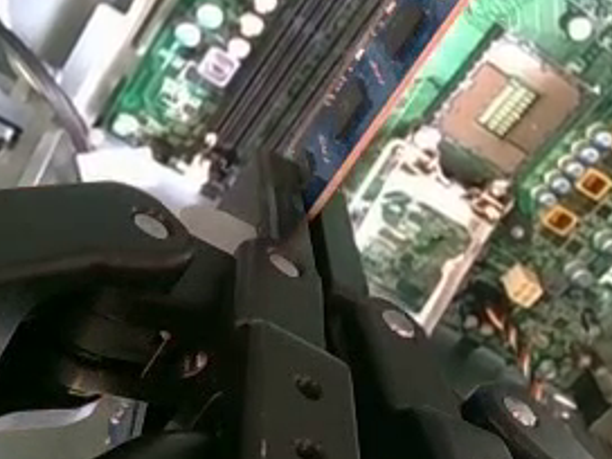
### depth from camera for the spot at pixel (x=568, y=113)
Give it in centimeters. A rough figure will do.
32 cm

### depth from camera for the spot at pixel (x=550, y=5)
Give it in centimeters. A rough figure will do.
30 cm

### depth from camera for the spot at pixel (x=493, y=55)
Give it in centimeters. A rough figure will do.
31 cm

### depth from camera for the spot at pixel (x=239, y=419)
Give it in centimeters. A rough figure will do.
8 cm

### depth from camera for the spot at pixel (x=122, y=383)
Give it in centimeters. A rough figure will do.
11 cm

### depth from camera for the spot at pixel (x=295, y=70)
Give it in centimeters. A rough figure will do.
31 cm

